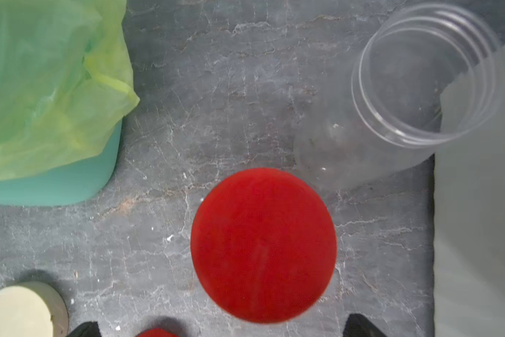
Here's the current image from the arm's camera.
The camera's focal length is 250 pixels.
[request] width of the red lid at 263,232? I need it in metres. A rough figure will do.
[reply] 0.06 metres
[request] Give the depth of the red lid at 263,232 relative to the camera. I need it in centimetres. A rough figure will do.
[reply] 11 centimetres
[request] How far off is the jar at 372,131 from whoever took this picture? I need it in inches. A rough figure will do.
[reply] 5 inches
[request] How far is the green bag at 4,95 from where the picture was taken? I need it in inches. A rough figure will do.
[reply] 4 inches
